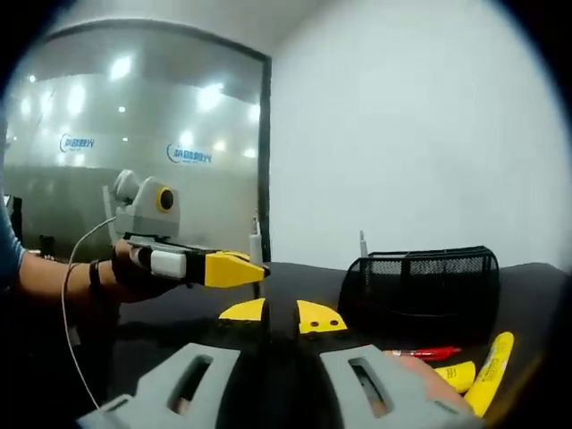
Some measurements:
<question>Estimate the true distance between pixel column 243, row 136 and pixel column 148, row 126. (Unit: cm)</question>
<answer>~54.8 cm</answer>
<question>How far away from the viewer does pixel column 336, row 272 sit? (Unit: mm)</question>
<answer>Maybe 641 mm.</answer>
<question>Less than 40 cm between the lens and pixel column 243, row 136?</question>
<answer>Nope.</answer>
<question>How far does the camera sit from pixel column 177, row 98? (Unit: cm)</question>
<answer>I'd estimate 76.4 cm.</answer>
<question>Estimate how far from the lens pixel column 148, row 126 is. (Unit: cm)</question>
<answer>Somewhere near 67.5 cm.</answer>
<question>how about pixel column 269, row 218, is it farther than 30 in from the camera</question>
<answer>Yep.</answer>
